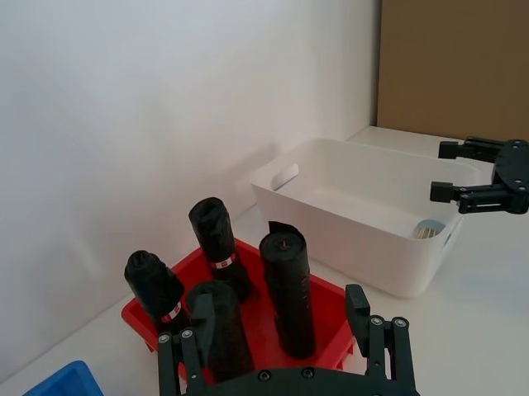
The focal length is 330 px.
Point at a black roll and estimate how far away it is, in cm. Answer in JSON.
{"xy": [283, 247], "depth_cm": 30.8}
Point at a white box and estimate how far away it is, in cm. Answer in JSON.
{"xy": [357, 198], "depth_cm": 61.8}
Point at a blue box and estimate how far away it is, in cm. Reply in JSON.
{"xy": [74, 379], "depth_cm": 33.8}
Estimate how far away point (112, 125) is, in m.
0.425
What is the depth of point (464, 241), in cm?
50.3
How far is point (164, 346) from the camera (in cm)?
15.4
